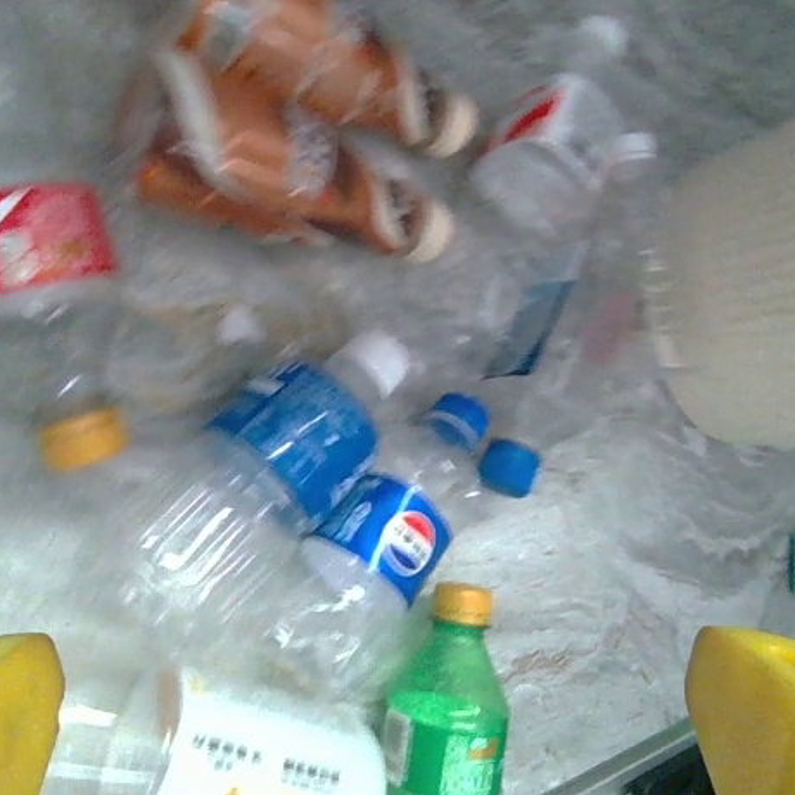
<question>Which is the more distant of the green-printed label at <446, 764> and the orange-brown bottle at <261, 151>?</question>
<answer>I'd go with the green-printed label.</answer>
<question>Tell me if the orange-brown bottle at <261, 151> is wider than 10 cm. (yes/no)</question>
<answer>No</answer>
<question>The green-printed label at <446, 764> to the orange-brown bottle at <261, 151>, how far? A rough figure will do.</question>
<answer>It's about 28 cm.</answer>
